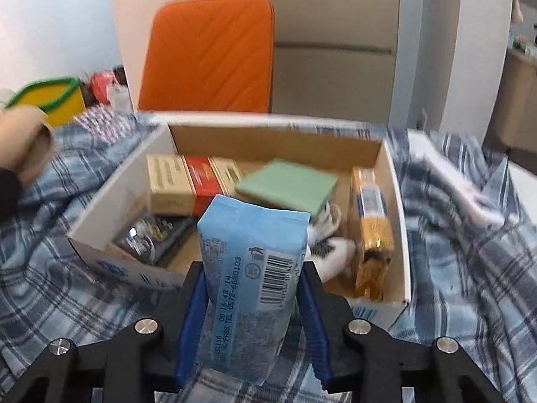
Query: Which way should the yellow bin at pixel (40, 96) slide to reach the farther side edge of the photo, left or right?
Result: Right
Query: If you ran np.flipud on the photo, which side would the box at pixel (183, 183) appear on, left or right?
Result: Left
